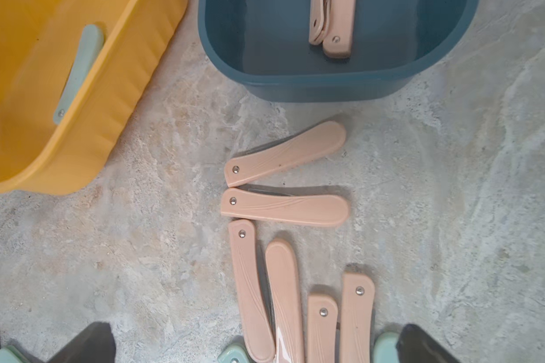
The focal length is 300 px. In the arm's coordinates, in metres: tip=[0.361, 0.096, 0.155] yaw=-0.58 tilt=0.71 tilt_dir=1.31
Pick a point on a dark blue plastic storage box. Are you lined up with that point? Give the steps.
Dark blue plastic storage box: pixel (455, 1)
Going straight down, the gripper lands at: (302, 274)
Gap right in the image ≈ 0.100 m
Gap up in the image ≈ 0.154 m
Image right, in the arm's axes = (cos(yaw), sin(yaw)) = (cos(-0.58), sin(-0.58)) = (0.836, -0.548)
Image up, in the arm's axes = (-sin(yaw), cos(yaw)) = (0.548, 0.836)
Move = gap right * image right + gap up * image up = 0.100 * (0.836, -0.548) + 0.154 * (0.548, 0.836) = (0.168, 0.074) m
Goal = tip + move = (0.361, 0.096) + (0.168, 0.074) = (0.529, 0.170) m
Distance to move = sqrt(0.168^2 + 0.074^2) = 0.184 m
Lined up (within 0.02 m)? 0.184 >= 0.02, so no
